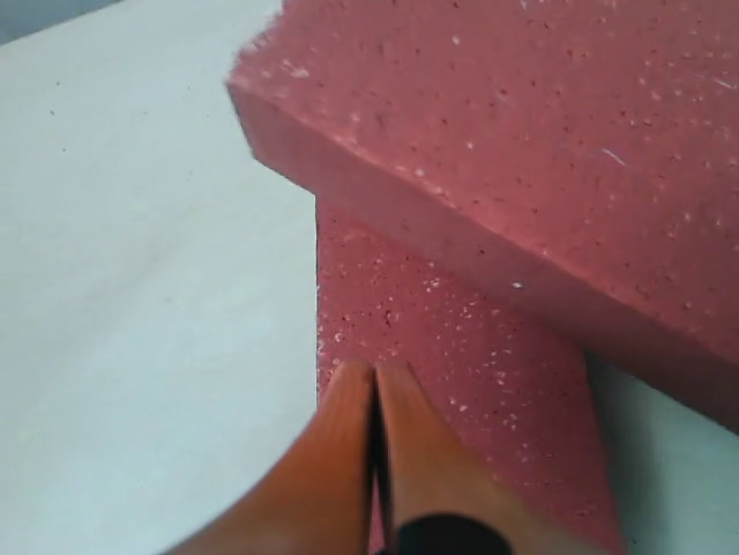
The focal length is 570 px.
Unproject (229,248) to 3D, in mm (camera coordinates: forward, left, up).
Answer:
(336, 82, 2)

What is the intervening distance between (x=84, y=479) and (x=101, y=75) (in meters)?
0.260

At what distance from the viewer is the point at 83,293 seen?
329mm

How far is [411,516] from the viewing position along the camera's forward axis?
6.5 centimetres

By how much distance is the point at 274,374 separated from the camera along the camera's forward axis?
0.999 feet

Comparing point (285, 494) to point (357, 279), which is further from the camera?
point (357, 279)

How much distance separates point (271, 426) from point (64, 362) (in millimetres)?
121

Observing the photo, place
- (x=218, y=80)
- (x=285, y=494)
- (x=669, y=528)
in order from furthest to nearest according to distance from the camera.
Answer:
(x=218, y=80) > (x=669, y=528) > (x=285, y=494)

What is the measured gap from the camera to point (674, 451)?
281 mm

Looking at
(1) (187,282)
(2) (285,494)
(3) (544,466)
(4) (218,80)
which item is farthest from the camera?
(4) (218,80)

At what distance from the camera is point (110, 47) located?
40.3 centimetres

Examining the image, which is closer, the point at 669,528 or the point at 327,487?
the point at 327,487

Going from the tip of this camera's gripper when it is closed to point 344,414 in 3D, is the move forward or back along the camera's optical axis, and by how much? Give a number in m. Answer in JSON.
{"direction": "back", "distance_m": 0.028}

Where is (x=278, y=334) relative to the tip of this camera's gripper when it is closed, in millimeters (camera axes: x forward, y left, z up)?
(193, 51, -14)

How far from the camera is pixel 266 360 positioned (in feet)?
1.010

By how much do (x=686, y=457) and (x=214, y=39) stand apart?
0.381m

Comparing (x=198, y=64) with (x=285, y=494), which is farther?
(x=198, y=64)

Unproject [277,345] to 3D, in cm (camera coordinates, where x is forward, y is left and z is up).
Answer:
(31.1, 4.9, -5.1)

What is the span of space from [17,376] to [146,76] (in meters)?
0.206

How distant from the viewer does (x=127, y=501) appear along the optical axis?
0.929 feet

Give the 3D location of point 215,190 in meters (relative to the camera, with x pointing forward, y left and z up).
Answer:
(0.352, 0.094, 0.038)

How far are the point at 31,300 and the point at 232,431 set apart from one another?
14.3 centimetres

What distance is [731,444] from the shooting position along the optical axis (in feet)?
0.922

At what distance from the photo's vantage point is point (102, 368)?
31.0cm

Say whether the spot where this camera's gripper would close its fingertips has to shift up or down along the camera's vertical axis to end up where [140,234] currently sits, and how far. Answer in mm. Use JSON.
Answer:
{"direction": "up", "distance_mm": 42}

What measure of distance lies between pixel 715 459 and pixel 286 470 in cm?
28.0

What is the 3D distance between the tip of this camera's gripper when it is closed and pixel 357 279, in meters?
0.131
